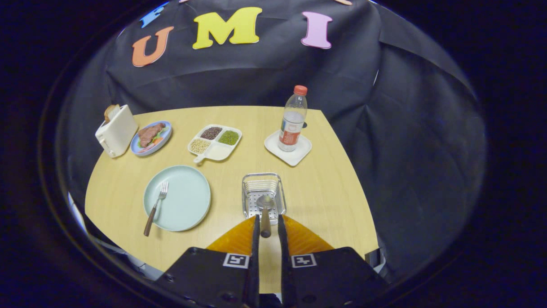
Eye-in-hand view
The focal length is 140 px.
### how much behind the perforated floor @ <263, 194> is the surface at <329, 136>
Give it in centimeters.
19.4 centimeters

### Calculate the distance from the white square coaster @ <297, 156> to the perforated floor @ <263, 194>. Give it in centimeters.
17.4 centimeters

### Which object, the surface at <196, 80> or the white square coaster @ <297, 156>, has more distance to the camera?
the surface at <196, 80>

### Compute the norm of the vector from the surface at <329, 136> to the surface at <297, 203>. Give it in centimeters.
32.4 centimeters

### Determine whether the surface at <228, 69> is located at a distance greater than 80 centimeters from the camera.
no

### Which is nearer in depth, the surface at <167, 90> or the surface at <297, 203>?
the surface at <297, 203>

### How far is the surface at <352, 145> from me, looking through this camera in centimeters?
89.4 centimeters

